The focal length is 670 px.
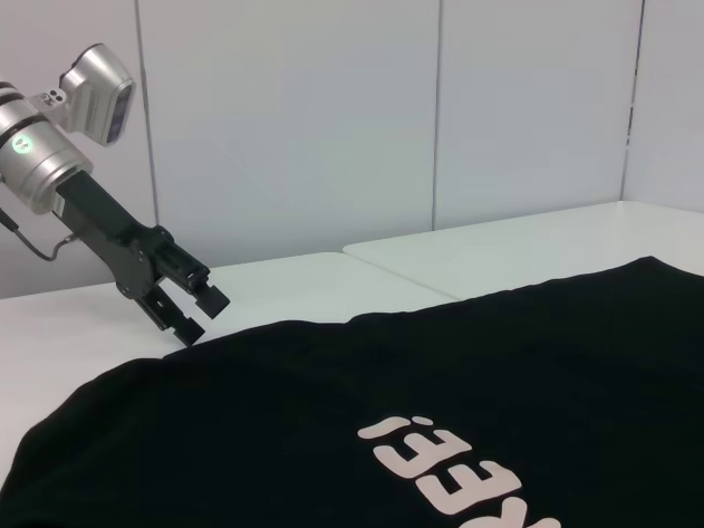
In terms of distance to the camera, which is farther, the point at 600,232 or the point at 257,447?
the point at 600,232

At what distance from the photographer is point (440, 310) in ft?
2.141

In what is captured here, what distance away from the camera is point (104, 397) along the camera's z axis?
0.462m

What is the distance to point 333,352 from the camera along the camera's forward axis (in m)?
0.548

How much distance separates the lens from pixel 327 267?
81.6 centimetres

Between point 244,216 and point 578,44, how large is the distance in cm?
61.1

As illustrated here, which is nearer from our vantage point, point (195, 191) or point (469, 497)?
point (469, 497)

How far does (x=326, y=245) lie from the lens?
0.957 metres

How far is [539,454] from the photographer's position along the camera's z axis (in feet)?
1.319

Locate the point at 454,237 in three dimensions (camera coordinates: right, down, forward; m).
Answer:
(0.148, -0.039, 0.973)

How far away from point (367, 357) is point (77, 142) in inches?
17.90

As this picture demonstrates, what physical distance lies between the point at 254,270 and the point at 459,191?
0.388 meters

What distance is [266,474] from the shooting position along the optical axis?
0.383 metres

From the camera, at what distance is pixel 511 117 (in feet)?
3.471

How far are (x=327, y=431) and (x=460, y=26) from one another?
724mm

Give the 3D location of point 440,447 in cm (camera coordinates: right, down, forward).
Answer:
(5.3, 11.1, 40.9)

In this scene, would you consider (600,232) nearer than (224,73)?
No

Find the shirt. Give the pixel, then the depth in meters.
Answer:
(443, 387), 0.490 meters
